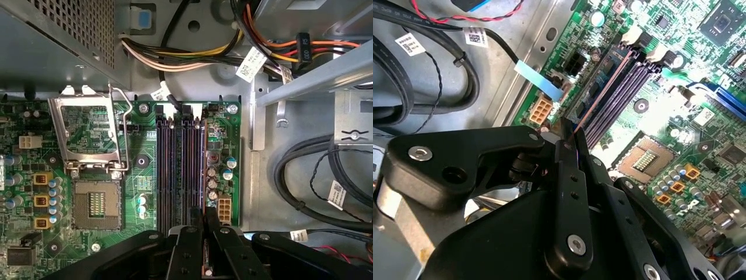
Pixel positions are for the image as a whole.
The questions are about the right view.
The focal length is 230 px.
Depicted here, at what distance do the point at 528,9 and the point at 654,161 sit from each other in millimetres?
159

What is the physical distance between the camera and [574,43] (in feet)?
0.509

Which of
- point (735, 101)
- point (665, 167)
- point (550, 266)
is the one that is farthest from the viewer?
point (665, 167)

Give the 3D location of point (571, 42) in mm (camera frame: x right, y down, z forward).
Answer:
(8, -65, 155)

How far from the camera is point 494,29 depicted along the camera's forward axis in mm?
158

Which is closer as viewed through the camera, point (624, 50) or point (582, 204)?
point (582, 204)

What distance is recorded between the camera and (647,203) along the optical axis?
4.18 inches

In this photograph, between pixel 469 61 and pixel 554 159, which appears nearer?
pixel 554 159

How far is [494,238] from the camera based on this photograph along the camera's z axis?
0.202ft

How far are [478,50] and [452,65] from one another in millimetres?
24

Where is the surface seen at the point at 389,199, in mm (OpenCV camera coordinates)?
(-50, 18, 68)

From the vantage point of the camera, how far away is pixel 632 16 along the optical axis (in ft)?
0.485

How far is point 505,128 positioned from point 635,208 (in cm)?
7.0

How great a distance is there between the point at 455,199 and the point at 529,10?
0.140m

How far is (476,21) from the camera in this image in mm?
149

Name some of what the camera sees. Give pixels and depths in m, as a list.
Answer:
- ram [603,93]: 0.167 m

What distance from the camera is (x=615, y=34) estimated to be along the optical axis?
0.153m

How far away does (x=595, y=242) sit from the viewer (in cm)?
7.5
